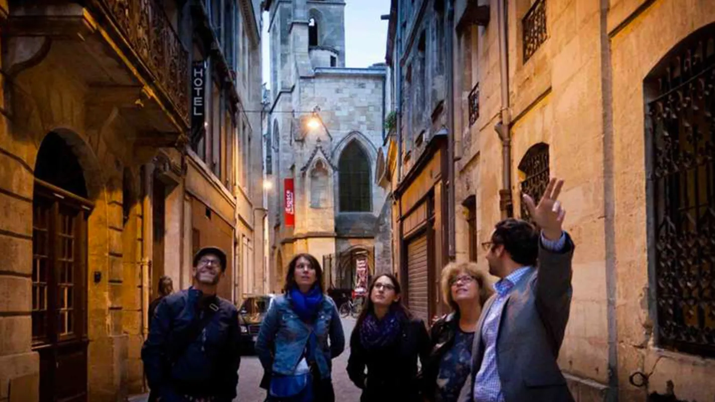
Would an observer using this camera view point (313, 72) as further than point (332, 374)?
Yes

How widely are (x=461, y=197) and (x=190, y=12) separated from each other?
6.89 m

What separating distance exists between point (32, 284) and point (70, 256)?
1.45 metres

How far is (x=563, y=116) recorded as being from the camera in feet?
26.9

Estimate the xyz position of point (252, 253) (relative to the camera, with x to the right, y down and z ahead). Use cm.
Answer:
(-437, 219, 3791)

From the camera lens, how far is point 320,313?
257 inches

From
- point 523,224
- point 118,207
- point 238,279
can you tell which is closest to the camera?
point 523,224

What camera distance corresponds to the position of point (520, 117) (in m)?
10.4

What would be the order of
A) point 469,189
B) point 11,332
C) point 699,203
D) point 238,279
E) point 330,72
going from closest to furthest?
point 699,203 → point 11,332 → point 469,189 → point 238,279 → point 330,72

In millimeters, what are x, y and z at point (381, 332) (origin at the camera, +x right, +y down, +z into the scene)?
(166, 917, 6324)

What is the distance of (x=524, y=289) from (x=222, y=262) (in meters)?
2.76

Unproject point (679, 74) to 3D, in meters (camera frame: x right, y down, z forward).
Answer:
(2.09, -0.83, 5.92)

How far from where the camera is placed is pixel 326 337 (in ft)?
21.4

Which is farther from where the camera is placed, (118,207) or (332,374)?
(332,374)

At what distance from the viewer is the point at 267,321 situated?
6.43 m

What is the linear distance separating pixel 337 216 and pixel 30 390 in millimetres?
42552

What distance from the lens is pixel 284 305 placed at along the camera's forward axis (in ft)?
21.1

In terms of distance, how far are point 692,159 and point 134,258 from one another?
29.8 feet

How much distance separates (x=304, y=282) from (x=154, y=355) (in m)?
1.20

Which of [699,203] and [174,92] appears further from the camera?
[174,92]

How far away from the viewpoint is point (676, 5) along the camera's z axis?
5.67 metres

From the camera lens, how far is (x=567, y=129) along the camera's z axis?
26.4ft

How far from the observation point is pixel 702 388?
5.16 meters
